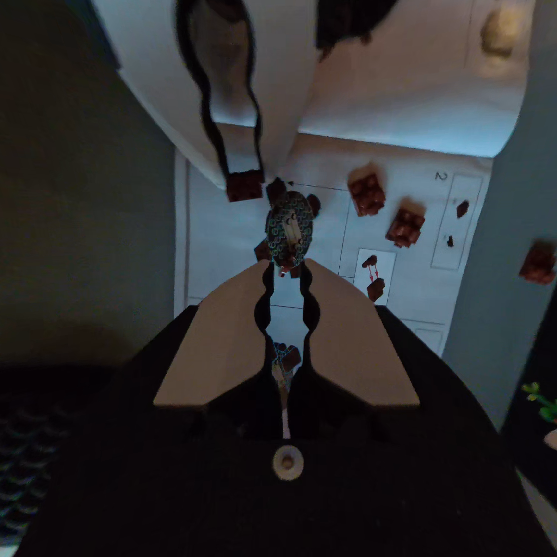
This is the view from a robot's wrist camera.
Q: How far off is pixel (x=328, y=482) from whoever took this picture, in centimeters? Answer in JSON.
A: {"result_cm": 4.6}
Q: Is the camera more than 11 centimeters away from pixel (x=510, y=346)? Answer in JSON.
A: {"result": true}
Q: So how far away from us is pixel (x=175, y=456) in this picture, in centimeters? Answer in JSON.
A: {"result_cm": 5.1}
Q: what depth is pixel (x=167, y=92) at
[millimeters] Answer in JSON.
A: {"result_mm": 97}
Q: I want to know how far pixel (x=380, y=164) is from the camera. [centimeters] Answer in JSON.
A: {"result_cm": 14.8}
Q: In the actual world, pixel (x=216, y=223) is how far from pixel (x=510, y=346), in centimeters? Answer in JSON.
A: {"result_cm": 20.7}
